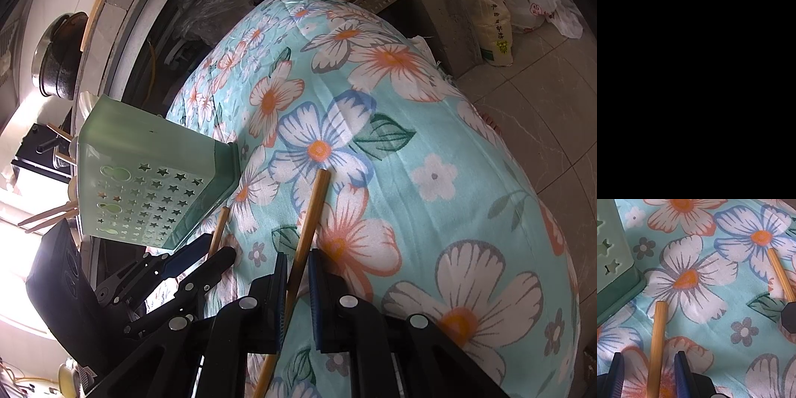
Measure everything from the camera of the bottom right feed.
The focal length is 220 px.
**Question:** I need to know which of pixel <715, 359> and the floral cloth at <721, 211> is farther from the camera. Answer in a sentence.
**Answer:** Ranking pixel <715, 359> and the floral cloth at <721, 211> by depth, the farther comes out as the floral cloth at <721, 211>.

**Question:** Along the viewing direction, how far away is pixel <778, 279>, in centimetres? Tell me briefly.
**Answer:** The distance from the camera to pixel <778, 279> is 14.8 centimetres.

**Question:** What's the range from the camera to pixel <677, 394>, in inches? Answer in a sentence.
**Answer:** Relative to the camera, pixel <677, 394> sits at a depth of 4.0 inches.

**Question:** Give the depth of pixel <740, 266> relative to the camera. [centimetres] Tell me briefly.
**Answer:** The distance between the lens and pixel <740, 266> is 15.0 centimetres.

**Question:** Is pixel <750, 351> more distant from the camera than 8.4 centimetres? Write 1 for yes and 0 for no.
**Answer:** 1

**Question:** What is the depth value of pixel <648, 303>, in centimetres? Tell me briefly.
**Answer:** From the lens, pixel <648, 303> is about 13.5 centimetres away.

